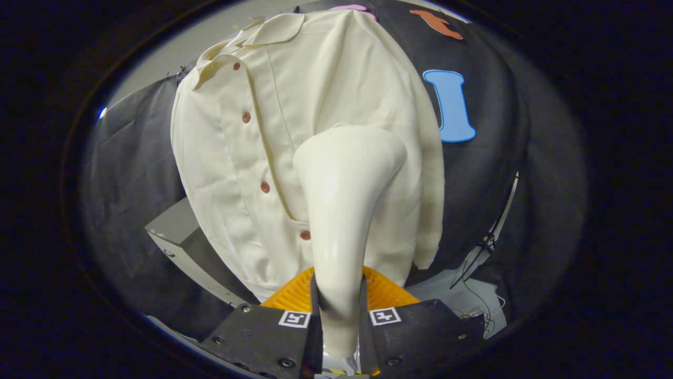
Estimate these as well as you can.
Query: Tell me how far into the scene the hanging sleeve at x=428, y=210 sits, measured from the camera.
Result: approximately 22.1 cm
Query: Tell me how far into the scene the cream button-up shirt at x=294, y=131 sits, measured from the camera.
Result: approximately 16.5 cm
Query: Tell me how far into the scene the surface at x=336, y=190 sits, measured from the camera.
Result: approximately 11.6 cm
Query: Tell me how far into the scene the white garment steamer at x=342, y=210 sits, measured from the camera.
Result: approximately 11.3 cm
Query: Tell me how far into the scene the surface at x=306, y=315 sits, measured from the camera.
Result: approximately 6.5 cm
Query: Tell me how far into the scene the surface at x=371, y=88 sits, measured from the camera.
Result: approximately 14.2 cm
